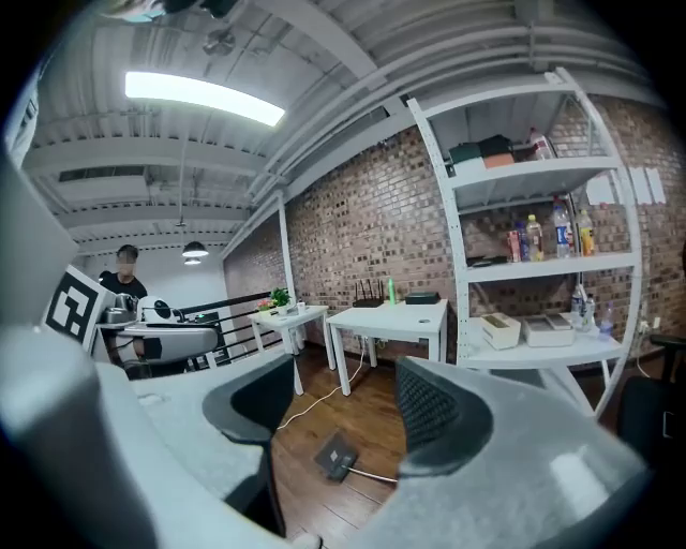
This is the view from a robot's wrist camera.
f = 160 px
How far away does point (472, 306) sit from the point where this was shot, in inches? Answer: Estimated at 42 in.
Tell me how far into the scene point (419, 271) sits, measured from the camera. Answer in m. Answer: It's about 1.32 m away.
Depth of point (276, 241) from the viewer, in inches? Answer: About 107 in.
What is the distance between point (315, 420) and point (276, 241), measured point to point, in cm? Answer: Approximately 263 cm.
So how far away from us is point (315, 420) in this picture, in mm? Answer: 987 mm or so.
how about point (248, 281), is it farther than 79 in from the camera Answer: Yes
